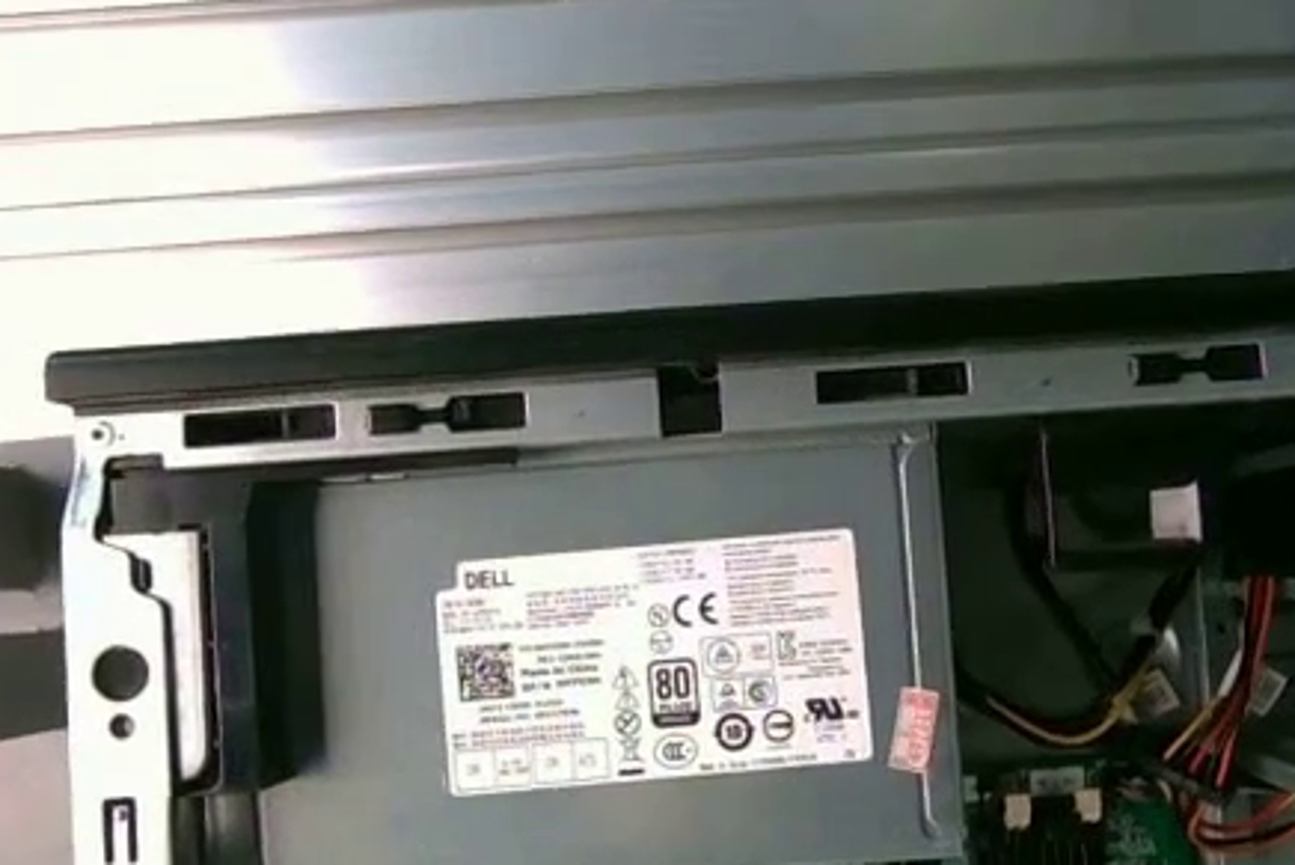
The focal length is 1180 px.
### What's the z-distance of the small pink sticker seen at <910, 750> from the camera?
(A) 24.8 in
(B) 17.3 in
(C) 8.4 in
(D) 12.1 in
C

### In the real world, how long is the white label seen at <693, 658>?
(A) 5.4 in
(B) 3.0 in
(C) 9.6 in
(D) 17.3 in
B

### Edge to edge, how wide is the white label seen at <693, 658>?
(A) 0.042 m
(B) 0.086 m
A

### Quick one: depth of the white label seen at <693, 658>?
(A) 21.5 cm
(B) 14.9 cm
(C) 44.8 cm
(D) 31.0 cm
A

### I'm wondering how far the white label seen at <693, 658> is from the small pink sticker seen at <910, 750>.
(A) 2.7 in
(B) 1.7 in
B

